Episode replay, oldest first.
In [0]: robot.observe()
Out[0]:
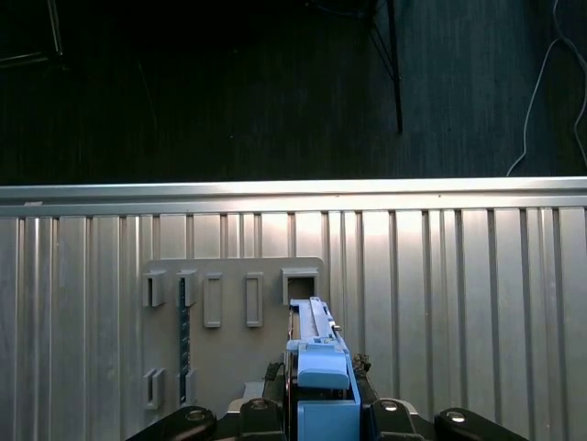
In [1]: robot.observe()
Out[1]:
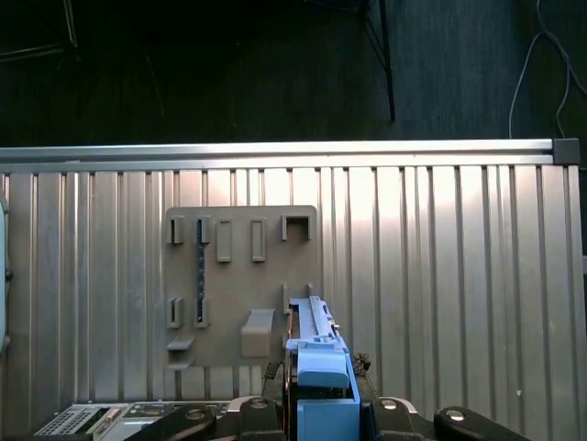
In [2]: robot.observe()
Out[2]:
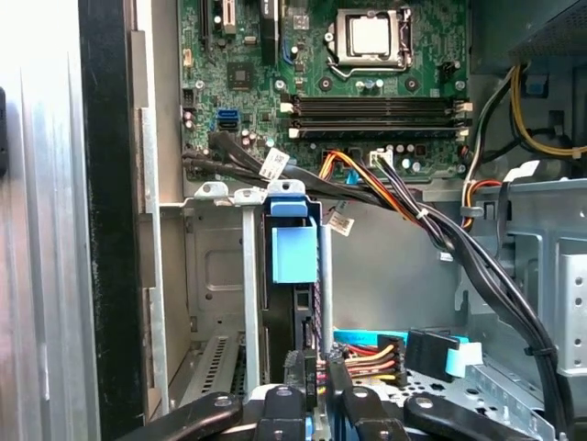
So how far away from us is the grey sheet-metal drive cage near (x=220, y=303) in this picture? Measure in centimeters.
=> 32.2 cm
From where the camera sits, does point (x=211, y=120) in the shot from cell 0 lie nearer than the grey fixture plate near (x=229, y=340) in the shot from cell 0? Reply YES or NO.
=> NO
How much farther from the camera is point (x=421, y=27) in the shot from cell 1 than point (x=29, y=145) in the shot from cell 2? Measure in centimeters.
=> 100.3 cm
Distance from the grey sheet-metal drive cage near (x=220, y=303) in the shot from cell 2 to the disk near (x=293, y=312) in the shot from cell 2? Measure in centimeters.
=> 16.2 cm
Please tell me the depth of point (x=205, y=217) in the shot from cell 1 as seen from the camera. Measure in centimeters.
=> 47.9 cm
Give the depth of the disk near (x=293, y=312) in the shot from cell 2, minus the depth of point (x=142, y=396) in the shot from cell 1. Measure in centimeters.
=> -31.5 cm
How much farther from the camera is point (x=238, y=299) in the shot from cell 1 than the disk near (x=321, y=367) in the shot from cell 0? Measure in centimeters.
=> 36.2 cm
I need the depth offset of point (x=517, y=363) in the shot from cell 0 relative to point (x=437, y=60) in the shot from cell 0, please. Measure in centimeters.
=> -80.3 cm
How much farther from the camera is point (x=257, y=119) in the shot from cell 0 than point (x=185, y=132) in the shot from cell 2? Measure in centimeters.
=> 91.4 cm
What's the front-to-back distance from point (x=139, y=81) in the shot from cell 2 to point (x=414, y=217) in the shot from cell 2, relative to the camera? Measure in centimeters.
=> 11.2 cm
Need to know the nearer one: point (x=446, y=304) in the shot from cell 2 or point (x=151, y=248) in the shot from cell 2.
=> point (x=151, y=248) in the shot from cell 2
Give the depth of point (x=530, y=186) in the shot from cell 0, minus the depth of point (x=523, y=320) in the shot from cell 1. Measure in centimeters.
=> -7.7 cm
